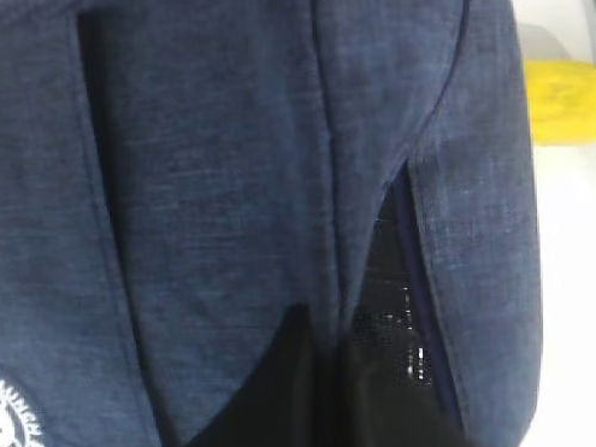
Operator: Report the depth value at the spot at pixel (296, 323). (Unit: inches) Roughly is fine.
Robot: 4 in
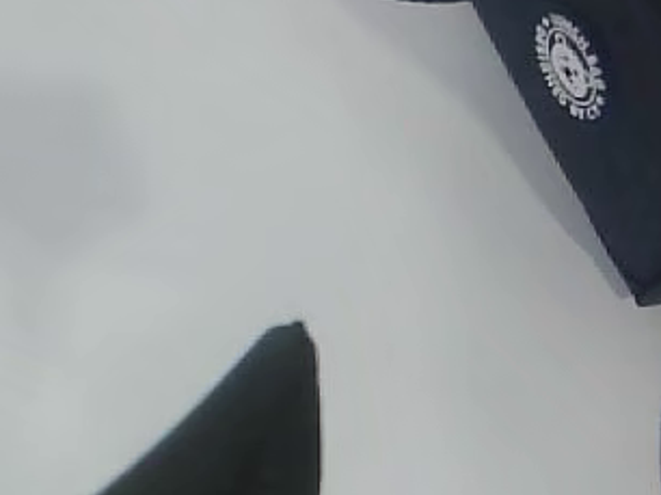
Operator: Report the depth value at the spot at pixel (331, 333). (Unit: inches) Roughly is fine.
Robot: 14 in
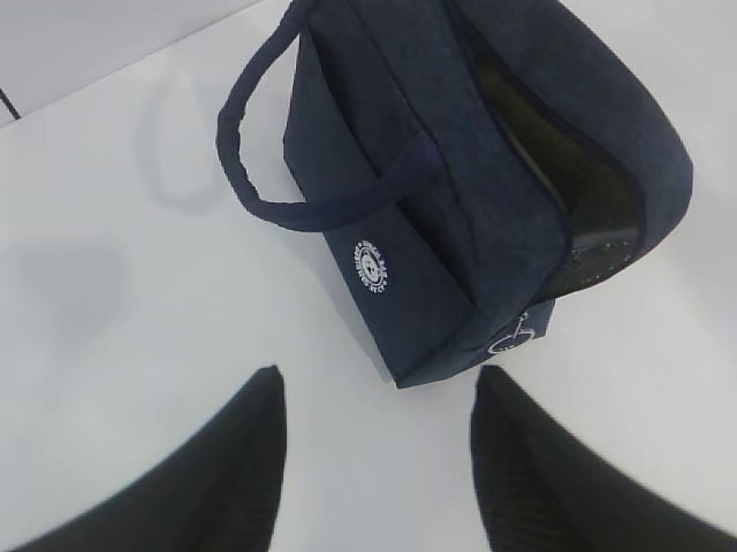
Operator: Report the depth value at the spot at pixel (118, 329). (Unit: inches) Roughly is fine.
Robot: 15 in
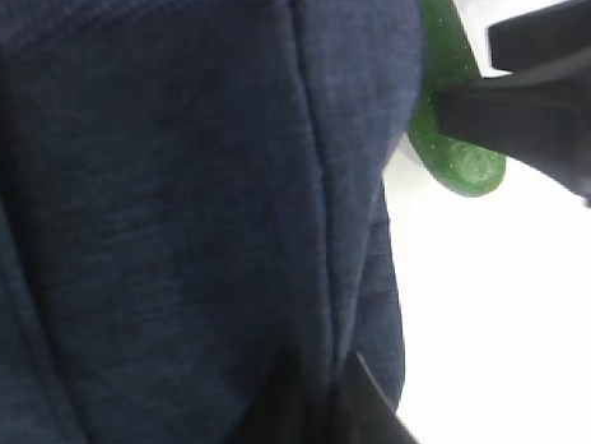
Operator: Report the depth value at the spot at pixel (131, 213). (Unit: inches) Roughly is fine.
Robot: 4 in
